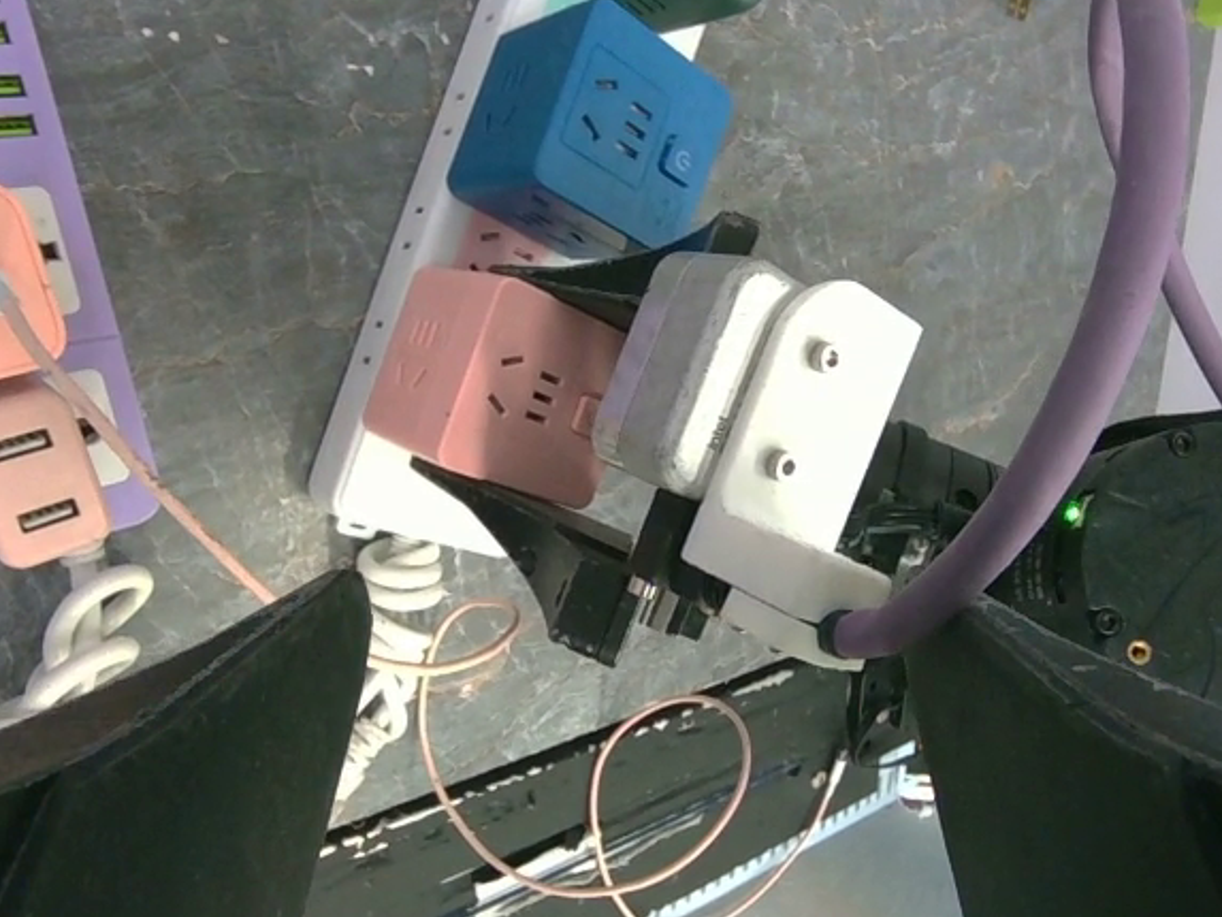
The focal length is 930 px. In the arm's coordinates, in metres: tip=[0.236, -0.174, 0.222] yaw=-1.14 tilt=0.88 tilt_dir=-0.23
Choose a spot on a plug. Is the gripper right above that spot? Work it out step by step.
Plug: at (7, 431)
Spot straight below the gripper: (262, 413)
Offset right in the picture ≈ -0.076 m
Offset up in the picture ≈ 0.014 m
Picture right, in the arm's axes = (cos(yaw), sin(yaw)) = (cos(-1.14), sin(-1.14)) = (0.418, -0.909)
Picture up, in the arm's axes = (-sin(yaw), cos(yaw)) = (0.909, 0.418)
Move = offset right · picture right + offset up · picture up = -0.076 · (0.418, -0.909) + 0.014 · (0.909, 0.418) = (-0.019, 0.075) m
Goal = tip + move = (0.236, -0.174) + (-0.019, 0.075) = (0.217, -0.099) m
Length of the move = √((-0.019)² + 0.075²) = 0.077 m
Lined up (within 0.02 m)? 0.077 ≥ 0.02, so no
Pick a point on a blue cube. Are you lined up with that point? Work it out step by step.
Blue cube: at (598, 116)
Spot straight below the gripper: (262, 413)
Offset right in the picture ≈ 0.078 m
Offset up in the picture ≈ 0.092 m
Picture right, in the arm's axes = (cos(yaw), sin(yaw)) = (cos(-1.14), sin(-1.14)) = (0.418, -0.909)
Picture up, in the arm's axes = (-sin(yaw), cos(yaw)) = (0.909, 0.418)
Move = offset right · picture right + offset up · picture up = 0.078 · (0.418, -0.909) + 0.092 · (0.909, 0.418) = (0.116, -0.032) m
Goal = tip + move = (0.236, -0.174) + (0.116, -0.032) = (0.352, -0.206) m
Length of the move = √(0.116² + (-0.032)²) = 0.120 m
Lined up (within 0.02 m)? 0.120 ≥ 0.02, so no
